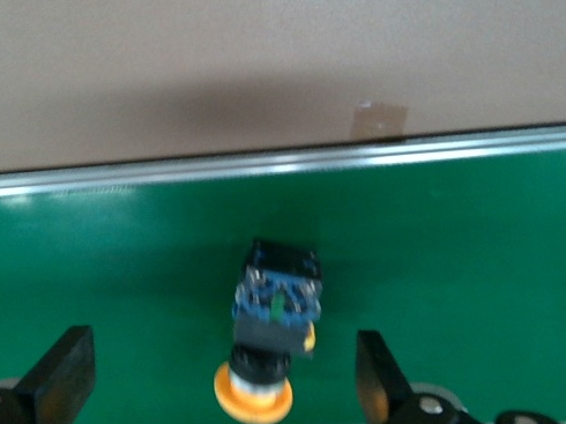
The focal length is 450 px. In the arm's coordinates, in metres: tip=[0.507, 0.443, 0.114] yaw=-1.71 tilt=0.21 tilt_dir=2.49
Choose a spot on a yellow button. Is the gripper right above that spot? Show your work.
Yellow button: at (272, 328)
Where the gripper would land: (238, 299)
Offset right in the picture ≈ 0.015 m
Offset up in the picture ≈ -0.010 m
Picture right, in the arm's axes = (cos(yaw), sin(yaw)) = (cos(-1.71), sin(-1.71)) = (-0.139, -0.990)
Picture up, in the arm's axes = (-sin(yaw), cos(yaw)) = (0.990, -0.139)
Move = offset right × picture right + offset up × picture up = 0.015 × (-0.139, -0.990) + (-0.010) × (0.990, -0.139) = (-0.012, -0.013) m
Goal = tip + move = (0.507, 0.443) + (-0.012, -0.013) = (0.495, 0.430) m
Length of the move = √((-0.012)² + (-0.013)²) = 0.018 m
Lined up (within 0.02 m)? 0.018 < 0.02, so yes
